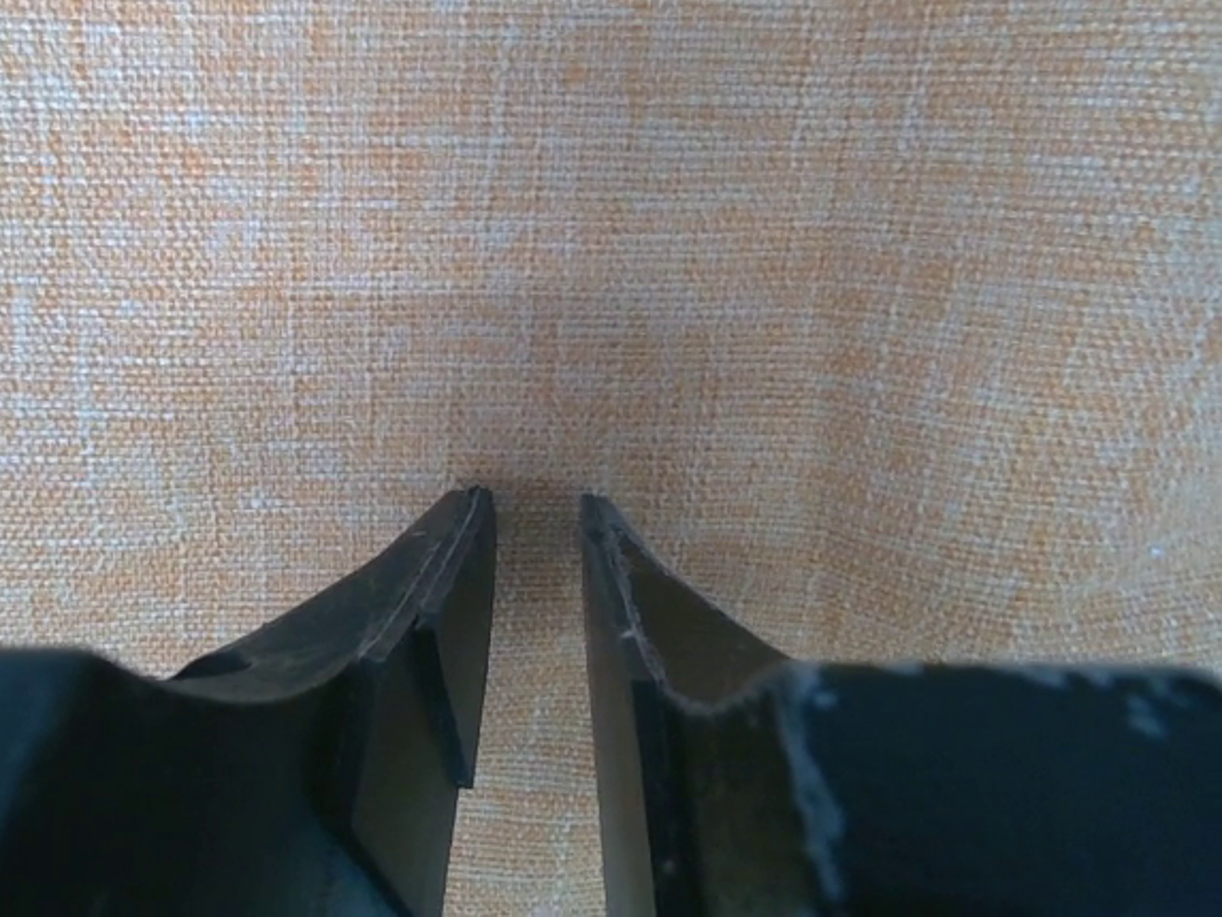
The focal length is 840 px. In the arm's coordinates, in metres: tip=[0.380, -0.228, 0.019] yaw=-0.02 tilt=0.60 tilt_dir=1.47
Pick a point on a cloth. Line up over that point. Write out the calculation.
Cloth: at (788, 222)
Where the gripper would land: (531, 504)
Offset right in the image ≈ 0.040 m
Offset up in the image ≈ 0.050 m
Image right, in the arm's axes = (cos(yaw), sin(yaw)) = (cos(-0.02), sin(-0.02)) = (1.000, -0.020)
Image up, in the arm's axes = (-sin(yaw), cos(yaw)) = (0.020, 1.000)
Move = offset right × image right + offset up × image up = 0.040 × (1.000, -0.020) + 0.050 × (0.020, 1.000) = (0.041, 0.049) m
Target = tip + move = (0.380, -0.228) + (0.041, 0.049) = (0.421, -0.179) m
Distance to move = √(0.041² + 0.049²) = 0.064 m
Lined up to begin with (within 0.02 m)? 0.064 ≥ 0.02, so no
